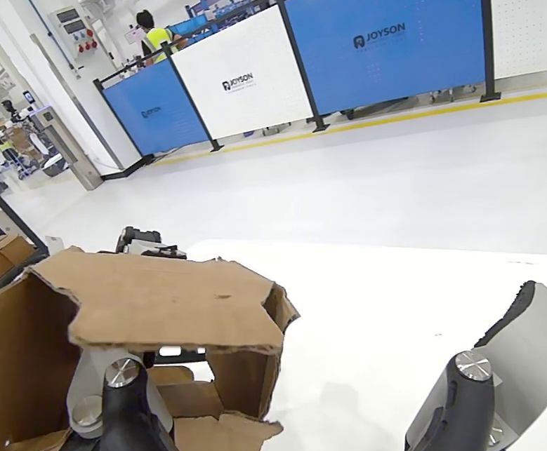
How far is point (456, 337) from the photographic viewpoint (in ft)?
1.118

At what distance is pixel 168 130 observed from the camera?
158.75 inches

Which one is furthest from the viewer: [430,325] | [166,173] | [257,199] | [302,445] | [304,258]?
[166,173]

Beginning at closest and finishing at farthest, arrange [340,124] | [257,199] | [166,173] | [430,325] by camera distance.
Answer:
1. [430,325]
2. [257,199]
3. [340,124]
4. [166,173]

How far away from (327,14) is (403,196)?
1641mm

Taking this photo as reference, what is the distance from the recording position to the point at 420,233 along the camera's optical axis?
1.510 m

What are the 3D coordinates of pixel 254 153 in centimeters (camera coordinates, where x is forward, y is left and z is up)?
(344.3, 23.5, 67.7)

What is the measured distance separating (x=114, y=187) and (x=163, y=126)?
3.104ft

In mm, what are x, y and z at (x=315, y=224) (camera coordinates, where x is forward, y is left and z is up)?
(1954, -209, -5)

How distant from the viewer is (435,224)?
1.524 m

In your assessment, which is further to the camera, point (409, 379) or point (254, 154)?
point (254, 154)

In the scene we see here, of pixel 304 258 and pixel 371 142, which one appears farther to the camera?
pixel 371 142

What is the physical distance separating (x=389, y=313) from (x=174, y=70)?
12.161 ft

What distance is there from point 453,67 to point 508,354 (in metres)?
2.839

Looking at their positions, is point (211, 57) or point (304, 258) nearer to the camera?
point (304, 258)

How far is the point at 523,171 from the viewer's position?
158.8 centimetres

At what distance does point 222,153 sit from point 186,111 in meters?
0.553

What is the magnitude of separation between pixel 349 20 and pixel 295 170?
1.166 metres

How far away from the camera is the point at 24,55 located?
11.504 ft

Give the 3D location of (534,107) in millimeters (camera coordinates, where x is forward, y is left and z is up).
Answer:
(2042, -1652, 772)

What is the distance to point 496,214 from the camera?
1.414 m

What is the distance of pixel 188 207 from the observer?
2904 mm

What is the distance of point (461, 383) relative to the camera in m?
0.067
